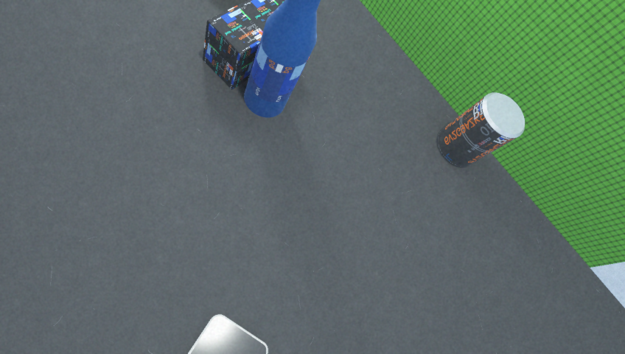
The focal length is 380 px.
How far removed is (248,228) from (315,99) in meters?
0.23

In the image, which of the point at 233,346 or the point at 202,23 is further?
the point at 202,23

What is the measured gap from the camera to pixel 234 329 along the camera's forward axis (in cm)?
41.4

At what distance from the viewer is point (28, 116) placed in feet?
1.42

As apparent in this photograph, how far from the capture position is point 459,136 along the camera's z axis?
0.57 metres

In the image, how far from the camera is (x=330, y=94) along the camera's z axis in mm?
589

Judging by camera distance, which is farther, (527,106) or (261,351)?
(527,106)

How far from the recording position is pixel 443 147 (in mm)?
608

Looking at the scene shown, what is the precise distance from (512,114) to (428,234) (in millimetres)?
208

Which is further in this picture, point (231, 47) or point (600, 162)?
point (600, 162)

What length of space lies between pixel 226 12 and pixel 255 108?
124 millimetres

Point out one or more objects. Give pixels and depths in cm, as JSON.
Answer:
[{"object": "can", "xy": [481, 130], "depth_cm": 53.8}, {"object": "box", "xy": [236, 39], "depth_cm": 47.4}]

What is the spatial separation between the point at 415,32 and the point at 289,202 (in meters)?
0.76

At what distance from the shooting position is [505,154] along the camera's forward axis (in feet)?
3.41

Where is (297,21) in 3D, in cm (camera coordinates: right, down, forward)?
(-1.5, -15.9, 39.0)

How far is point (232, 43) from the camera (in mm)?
469

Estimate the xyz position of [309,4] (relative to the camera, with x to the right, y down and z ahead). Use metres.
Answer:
(-0.003, -0.169, 0.373)

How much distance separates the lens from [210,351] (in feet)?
1.31
